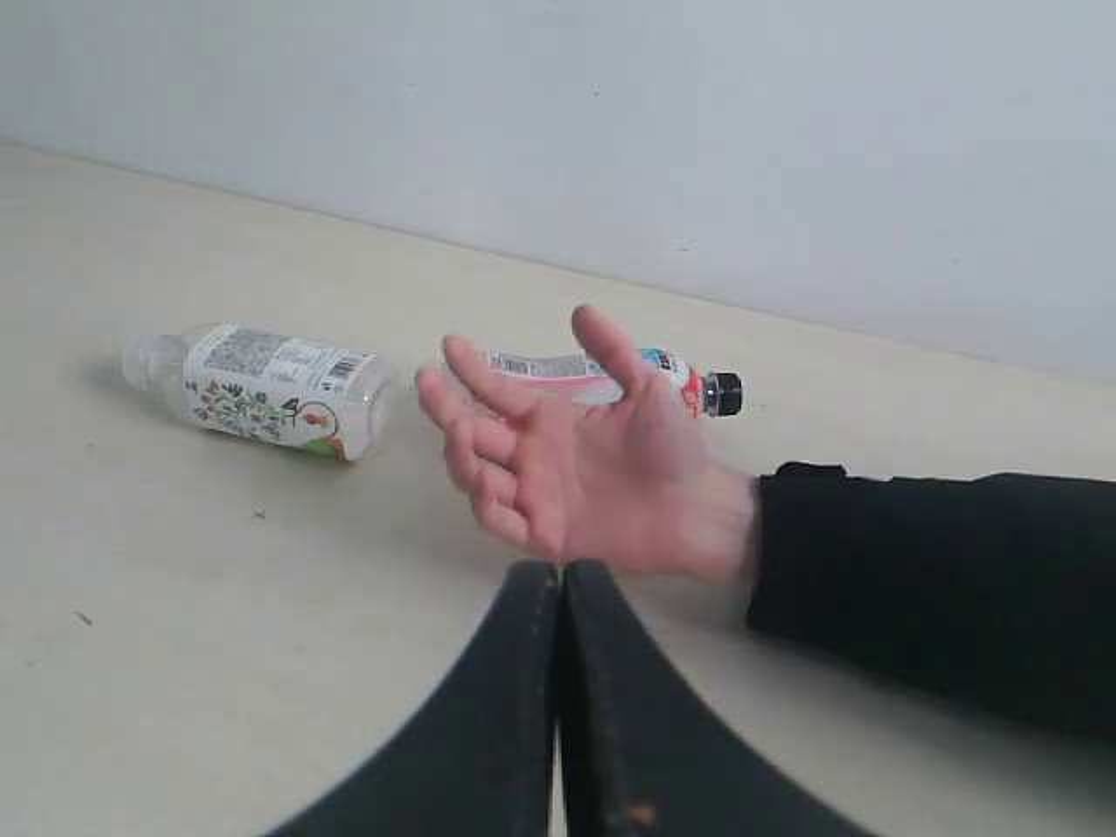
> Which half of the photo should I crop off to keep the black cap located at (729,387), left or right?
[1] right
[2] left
[2]
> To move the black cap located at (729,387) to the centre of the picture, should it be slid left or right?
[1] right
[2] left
[2]
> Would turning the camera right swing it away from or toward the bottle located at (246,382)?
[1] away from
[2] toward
[1]
